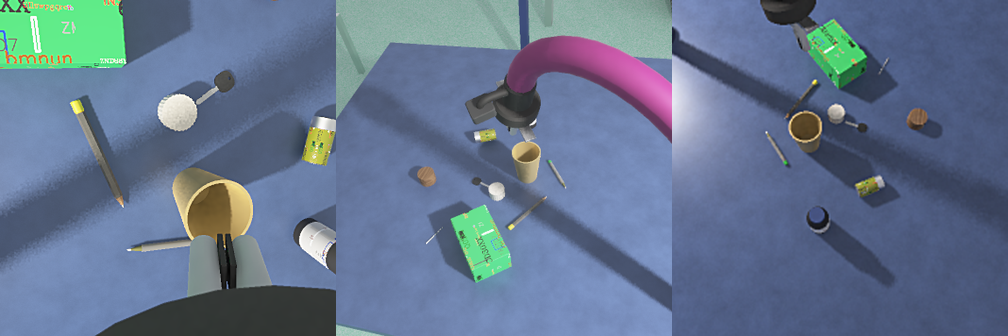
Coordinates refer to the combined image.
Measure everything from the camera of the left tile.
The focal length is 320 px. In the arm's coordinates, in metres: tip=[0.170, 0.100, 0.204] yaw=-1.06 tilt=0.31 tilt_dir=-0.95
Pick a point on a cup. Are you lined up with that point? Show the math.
Cup: pixel (211, 204)
Where the gripper would land: (141, 145)
Error right in the picture ≈ 0.079 m
Error up in the picture ≈ -0.074 m
Picture right, in the arm's axes = (cos(yaw), sin(yaw)) = (cos(-1.06), sin(-1.06)) = (0.489, -0.872)
Picture up, in the arm's axes = (-sin(yaw), cos(yaw)) = (0.872, 0.489)
Move = error right × picture right + error up × picture up = 0.079 × (0.489, -0.872) + (-0.074) × (0.872, 0.489) = (-0.026, -0.105) m
New position = tip + move = (0.170, 0.100) + (-0.026, -0.105) = (0.144, -0.005) m
Length of the move = √((-0.026)² + (-0.105)²) = 0.108 m
Lined up (within 0.02 m)? 0.108 ≥ 0.02, so no
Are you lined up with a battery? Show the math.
Battery: pixel (319, 140)
Where the gripper would land: (141, 145)
Error right in the picture ≈ 0.225 m
Error up in the picture ≈ -0.002 m
Picture right, in the arm's axes = (cos(yaw), sin(yaw)) = (cos(-1.06), sin(-1.06)) = (0.489, -0.872)
Picture up, in the arm's axes = (-sin(yaw), cos(yaw)) = (0.872, 0.489)
Move = error right × picture right + error up × picture up = 0.225 × (0.489, -0.872) + (-0.002) × (0.872, 0.489) = (0.108, -0.197) m
New position = tip + move = (0.170, 0.100) + (0.108, -0.197) = (0.278, -0.097) m
Length of the move = √(0.108² + (-0.197)²) = 0.225 m
Lined up (within 0.02 m)? 0.225 ≥ 0.02, so no
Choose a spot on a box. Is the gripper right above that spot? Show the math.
Box: pixel (40, 21)
Where the gripper would land: (141, 145)
Error right in the picture ≈ -0.085 m
Error up in the picture ≈ 0.119 m
Picture right, in the arm's axes = (cos(yaw), sin(yaw)) = (cos(-1.06), sin(-1.06)) = (0.489, -0.872)
Picture up, in the arm's axes = (-sin(yaw), cos(yaw)) = (0.872, 0.489)
Move = error right × picture right + error up × picture up = -0.085 × (0.489, -0.872) + 0.119 × (0.872, 0.489) = (0.062, 0.132) m
New position = tip + move = (0.170, 0.100) + (0.062, 0.132) = (0.232, 0.232) m
Length of the move = √(0.062² + 0.132²) = 0.146 m
Lined up (within 0.02 m)? 0.146 ≥ 0.02, so no
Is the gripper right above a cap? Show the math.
Cap: pixel (178, 111)
Where the gripper would land: (141, 145)
Error right in the picture ≈ 0.038 m
Error up in the picture ≈ 0.039 m
Picture right, in the arm's axes = (cos(yaw), sin(yaw)) = (cos(-1.06), sin(-1.06)) = (0.489, -0.872)
Picture up, in the arm's axes = (-sin(yaw), cos(yaw)) = (0.872, 0.489)
Move = error right × picture right + error up × picture up = 0.038 × (0.489, -0.872) + 0.039 × (0.872, 0.489) = (0.053, -0.014) m
New position = tip + move = (0.170, 0.100) + (0.053, -0.014) = (0.223, 0.086) m
Length of the move = √(0.053² + (-0.014)²) = 0.055 m
Lined up (within 0.02 m)? 0.055 ≥ 0.02, so no
